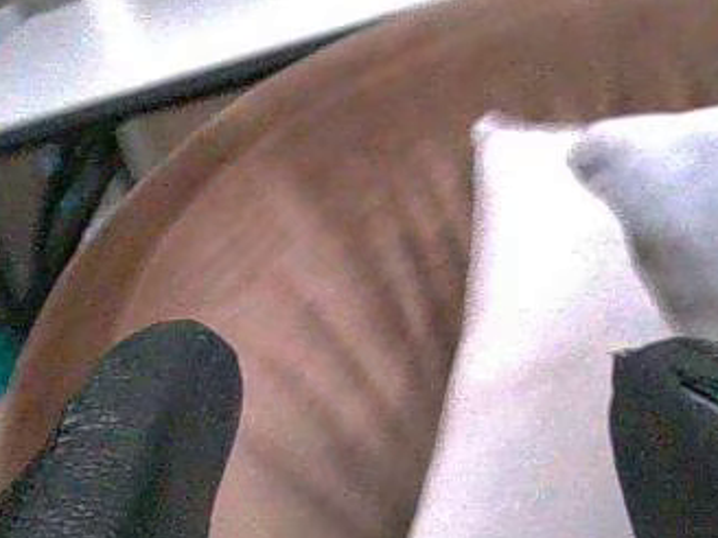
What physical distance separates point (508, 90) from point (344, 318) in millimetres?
210

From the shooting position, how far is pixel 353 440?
61.7cm

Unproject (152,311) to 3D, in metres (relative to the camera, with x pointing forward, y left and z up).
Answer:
(0.564, 0.131, -0.028)

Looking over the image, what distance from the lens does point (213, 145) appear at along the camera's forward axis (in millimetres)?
666

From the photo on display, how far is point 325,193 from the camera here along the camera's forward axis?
64.3cm

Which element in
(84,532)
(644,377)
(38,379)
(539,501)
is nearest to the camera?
(84,532)

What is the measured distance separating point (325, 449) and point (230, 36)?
45.6 centimetres

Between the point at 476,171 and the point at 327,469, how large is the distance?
0.764 feet

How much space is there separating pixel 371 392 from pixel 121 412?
0.56 meters

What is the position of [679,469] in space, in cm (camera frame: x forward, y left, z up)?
(8.3, -3.0, -1.9)

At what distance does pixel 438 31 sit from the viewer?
27.42 inches

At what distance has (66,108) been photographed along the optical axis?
808 millimetres

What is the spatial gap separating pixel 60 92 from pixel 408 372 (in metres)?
0.46

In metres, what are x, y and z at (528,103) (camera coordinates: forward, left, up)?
(0.662, -0.125, 0.121)

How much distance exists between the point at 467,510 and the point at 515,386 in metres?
0.08

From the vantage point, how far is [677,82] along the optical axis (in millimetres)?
656

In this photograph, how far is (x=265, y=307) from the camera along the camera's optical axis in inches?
23.64

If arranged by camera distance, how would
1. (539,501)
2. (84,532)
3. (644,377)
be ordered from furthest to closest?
1. (539,501)
2. (644,377)
3. (84,532)

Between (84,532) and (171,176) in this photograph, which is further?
(171,176)

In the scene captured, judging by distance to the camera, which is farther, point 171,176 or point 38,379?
point 171,176

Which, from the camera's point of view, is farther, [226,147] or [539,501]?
[226,147]

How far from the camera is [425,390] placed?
64.9 cm

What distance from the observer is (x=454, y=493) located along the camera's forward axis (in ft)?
1.64
